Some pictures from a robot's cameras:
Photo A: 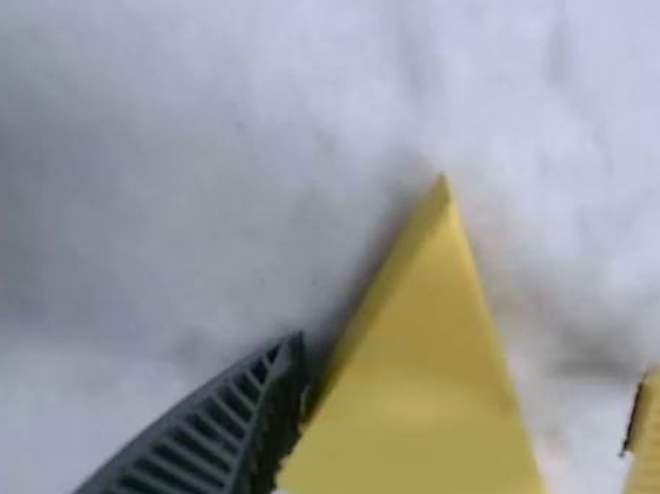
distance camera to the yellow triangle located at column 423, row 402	11.2 centimeters.
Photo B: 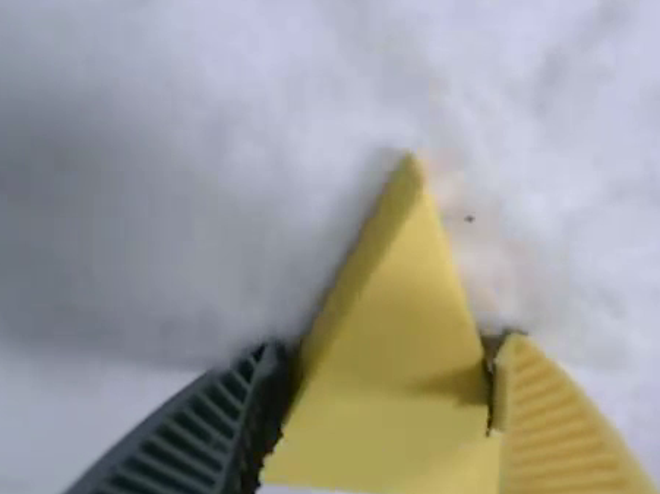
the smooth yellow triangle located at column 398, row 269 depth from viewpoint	9.7 centimeters.
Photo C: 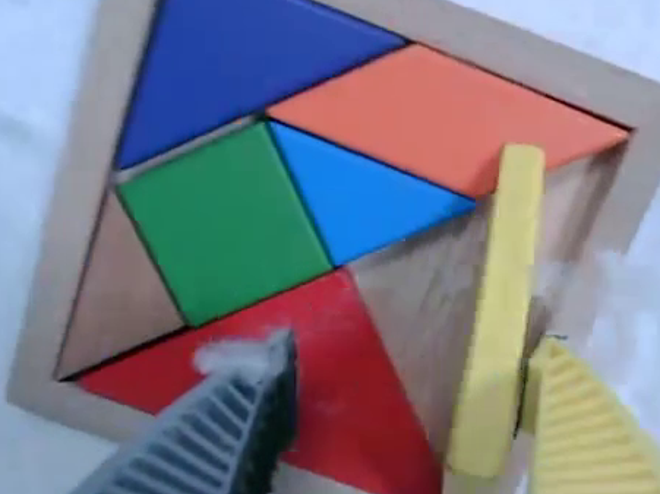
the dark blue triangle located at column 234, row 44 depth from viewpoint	14.1 centimeters.
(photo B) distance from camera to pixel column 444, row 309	10.2 centimeters.
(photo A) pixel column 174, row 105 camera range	9.1 centimeters.
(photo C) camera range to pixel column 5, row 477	17.4 centimeters.
